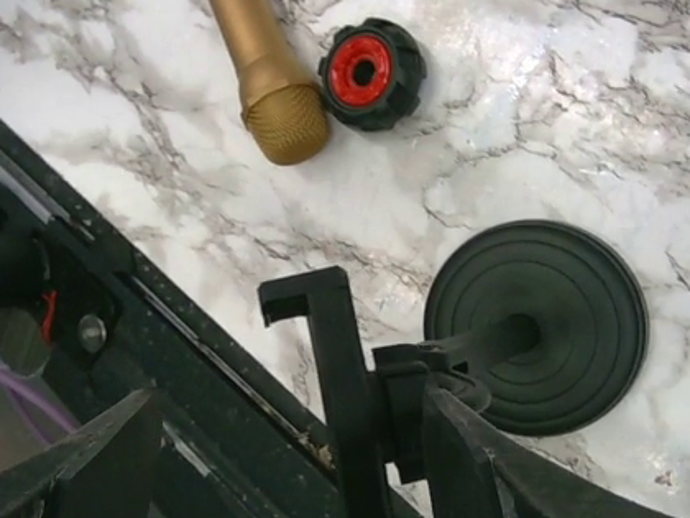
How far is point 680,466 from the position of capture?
1.012 feet

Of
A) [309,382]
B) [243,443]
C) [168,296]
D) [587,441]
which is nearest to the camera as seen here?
[587,441]

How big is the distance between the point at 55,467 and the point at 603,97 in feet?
1.012

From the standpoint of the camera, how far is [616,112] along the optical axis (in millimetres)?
323

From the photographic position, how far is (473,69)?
35.7 cm

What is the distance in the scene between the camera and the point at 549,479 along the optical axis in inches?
3.50

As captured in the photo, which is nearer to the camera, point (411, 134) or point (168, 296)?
point (411, 134)

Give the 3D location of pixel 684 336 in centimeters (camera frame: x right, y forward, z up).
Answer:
(16.1, 30.9, -3.7)

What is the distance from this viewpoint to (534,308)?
32.9cm

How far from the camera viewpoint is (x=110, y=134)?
490mm

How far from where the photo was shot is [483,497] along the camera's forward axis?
0.286ft

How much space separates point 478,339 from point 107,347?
0.327 meters

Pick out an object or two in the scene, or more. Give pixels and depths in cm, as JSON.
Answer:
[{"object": "black round-based stand", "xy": [534, 329], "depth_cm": 32.9}]

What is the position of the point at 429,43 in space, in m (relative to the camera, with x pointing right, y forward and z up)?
(0.046, 0.368, 0.118)

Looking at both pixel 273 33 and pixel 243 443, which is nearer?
pixel 273 33

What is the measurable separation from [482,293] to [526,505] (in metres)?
0.270

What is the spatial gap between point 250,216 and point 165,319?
11.1 centimetres

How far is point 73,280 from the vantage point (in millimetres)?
506
